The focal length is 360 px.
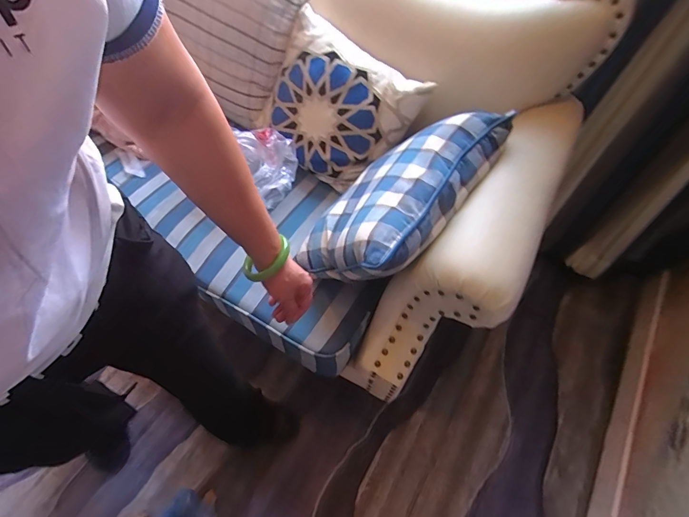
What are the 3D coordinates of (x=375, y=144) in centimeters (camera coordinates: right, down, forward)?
(7.7, -28.3, 90.2)

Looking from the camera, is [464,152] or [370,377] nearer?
[464,152]

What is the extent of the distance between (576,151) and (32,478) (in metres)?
1.817

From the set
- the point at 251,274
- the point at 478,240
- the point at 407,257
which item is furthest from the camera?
the point at 478,240

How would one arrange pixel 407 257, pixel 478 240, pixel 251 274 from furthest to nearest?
1. pixel 478 240
2. pixel 407 257
3. pixel 251 274

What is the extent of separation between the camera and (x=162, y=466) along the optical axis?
1.003 m

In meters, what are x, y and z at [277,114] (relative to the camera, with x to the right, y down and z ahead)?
(-0.181, -0.388, 0.971)

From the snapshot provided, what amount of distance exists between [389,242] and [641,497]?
2.870 feet

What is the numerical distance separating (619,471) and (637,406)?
0.580ft

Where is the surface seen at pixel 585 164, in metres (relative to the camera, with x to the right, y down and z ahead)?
(0.753, -0.291, 1.125)

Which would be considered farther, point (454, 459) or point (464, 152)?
point (454, 459)

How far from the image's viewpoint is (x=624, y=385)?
1.012 meters

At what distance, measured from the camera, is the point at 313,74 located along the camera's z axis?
0.874 metres

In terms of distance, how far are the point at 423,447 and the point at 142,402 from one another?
820 mm

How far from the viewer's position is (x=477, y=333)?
1.104m

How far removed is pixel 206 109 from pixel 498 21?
0.676 m

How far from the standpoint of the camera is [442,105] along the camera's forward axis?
896 millimetres

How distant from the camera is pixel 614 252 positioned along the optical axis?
1.140 m

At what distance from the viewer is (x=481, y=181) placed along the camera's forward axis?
0.727 m

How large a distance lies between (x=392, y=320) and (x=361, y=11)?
762mm

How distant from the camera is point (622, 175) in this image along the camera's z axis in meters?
1.086

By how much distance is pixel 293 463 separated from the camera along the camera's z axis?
1.013 m

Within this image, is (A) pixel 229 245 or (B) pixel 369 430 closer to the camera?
(A) pixel 229 245
